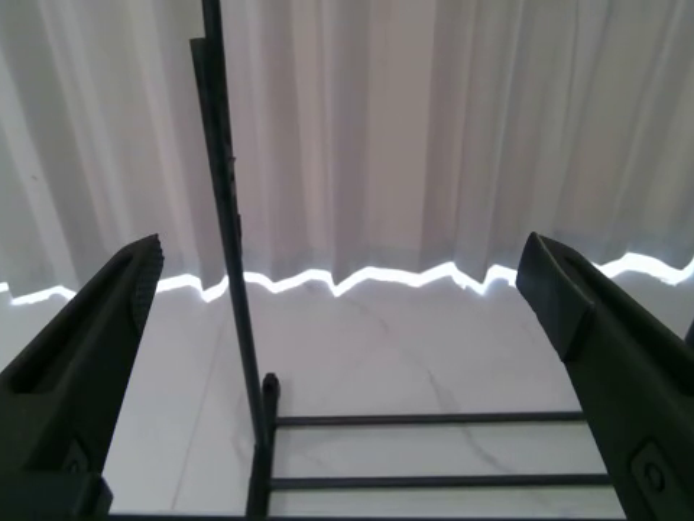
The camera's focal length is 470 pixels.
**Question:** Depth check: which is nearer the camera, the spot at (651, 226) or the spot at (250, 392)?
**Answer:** The spot at (250, 392)

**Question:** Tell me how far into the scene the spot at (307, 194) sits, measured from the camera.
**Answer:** 1.33 metres

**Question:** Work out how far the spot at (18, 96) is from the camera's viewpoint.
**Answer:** 1.11 metres

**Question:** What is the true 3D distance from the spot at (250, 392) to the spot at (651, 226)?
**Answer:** 1.33 metres

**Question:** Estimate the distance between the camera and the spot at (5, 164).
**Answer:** 1.20 metres

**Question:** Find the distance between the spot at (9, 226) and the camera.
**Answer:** 1.30 metres

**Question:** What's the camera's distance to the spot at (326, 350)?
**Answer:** 1.16 metres

